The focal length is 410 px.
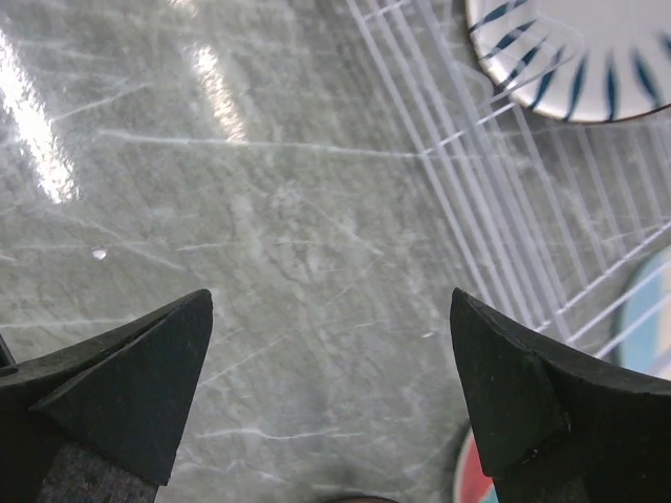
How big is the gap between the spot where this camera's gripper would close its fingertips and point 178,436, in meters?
0.064

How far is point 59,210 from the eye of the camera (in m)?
0.269

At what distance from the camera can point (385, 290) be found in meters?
0.346

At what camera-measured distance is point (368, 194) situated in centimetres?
33.9

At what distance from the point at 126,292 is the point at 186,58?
6.72 inches

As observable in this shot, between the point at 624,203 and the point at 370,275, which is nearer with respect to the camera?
the point at 370,275

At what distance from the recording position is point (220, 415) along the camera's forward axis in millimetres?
307

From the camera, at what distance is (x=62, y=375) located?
74 millimetres

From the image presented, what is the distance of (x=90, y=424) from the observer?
7.9cm

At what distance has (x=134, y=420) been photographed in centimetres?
9.6

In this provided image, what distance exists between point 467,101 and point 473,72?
27 millimetres

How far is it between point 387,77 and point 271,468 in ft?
1.080

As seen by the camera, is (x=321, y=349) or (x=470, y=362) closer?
(x=470, y=362)

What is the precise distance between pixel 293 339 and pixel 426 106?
224mm

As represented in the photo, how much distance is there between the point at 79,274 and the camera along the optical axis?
0.900ft

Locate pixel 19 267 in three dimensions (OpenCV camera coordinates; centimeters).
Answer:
(-21.0, 1.2, 26.4)

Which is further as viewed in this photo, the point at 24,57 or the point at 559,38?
the point at 559,38

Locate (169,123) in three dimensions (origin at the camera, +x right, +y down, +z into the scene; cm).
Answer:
(-12.3, -8.9, 28.9)

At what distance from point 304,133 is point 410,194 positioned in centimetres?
10.2

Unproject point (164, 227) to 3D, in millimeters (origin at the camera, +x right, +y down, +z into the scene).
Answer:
(-127, -15, 290)

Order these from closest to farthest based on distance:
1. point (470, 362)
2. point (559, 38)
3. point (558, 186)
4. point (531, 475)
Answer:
point (531, 475) → point (470, 362) → point (559, 38) → point (558, 186)

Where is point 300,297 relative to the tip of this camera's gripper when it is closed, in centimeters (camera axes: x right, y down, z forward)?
(-2.8, 1.9, 17.4)

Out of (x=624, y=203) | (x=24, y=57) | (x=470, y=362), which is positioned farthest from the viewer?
(x=624, y=203)

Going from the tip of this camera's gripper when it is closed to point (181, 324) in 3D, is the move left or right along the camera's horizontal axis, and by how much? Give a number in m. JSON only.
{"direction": "left", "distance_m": 0.043}

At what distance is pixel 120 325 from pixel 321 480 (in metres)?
0.200

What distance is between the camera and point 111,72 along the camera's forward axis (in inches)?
10.87

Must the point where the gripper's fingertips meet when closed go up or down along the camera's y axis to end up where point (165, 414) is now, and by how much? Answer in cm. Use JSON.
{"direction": "down", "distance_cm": 2.6}
